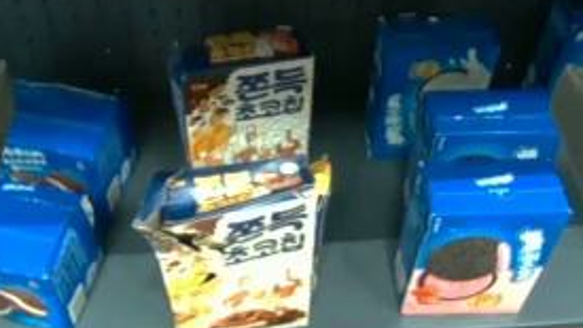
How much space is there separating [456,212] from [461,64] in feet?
0.558

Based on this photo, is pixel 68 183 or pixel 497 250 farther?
pixel 68 183

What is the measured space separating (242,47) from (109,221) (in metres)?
0.201

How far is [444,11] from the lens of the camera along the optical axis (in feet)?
2.128

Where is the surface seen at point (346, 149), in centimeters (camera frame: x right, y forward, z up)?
(4.8, 66.7, 1.4)

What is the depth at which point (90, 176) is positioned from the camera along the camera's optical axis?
558mm

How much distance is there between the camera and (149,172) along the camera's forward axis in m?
0.649

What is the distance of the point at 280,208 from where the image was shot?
437mm

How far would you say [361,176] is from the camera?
0.648 metres

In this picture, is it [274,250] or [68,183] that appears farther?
[68,183]

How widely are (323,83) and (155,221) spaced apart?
31.3cm

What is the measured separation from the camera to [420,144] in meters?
0.558

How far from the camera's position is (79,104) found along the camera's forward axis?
1.871 feet

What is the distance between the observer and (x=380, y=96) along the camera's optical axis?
0.616 meters

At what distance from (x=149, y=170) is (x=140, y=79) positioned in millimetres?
92

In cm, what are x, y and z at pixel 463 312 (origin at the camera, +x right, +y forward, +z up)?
(13.0, 56.5, -11.5)

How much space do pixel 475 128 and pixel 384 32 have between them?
0.404 ft

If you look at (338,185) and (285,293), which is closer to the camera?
(285,293)

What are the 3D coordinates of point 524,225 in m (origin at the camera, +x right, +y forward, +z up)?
(0.150, 0.479, -0.040)

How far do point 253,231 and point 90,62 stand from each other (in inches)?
11.74

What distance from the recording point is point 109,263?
0.578 meters
